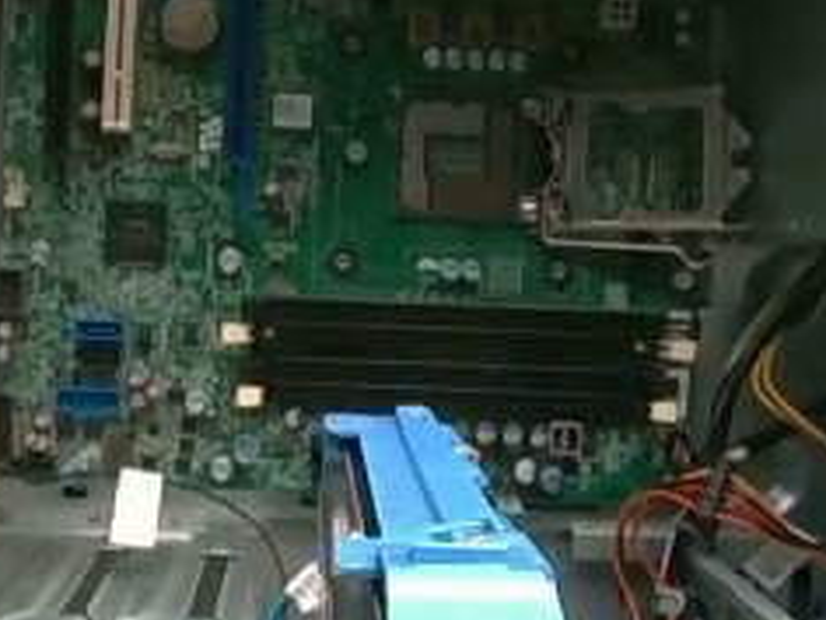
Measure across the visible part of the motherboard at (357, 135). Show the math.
Real size ~ 24.4 cm
Edges: (4, 118), (728, 154)
Apparent size = sqrt((728 - 4)**2 + (154 - 118)**2) = 725 px
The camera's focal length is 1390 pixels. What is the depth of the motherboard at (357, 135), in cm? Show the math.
Distance = focal length * real size / apparent size = 1390 * 24.4 / 725 = 46.8 cm
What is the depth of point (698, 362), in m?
0.489
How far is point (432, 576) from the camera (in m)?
0.145
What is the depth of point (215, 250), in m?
0.478
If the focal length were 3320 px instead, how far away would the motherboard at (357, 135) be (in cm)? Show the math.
Distance = focal length * real size / apparent size = 3320 * 24.4 / 725 = 111.7 cm
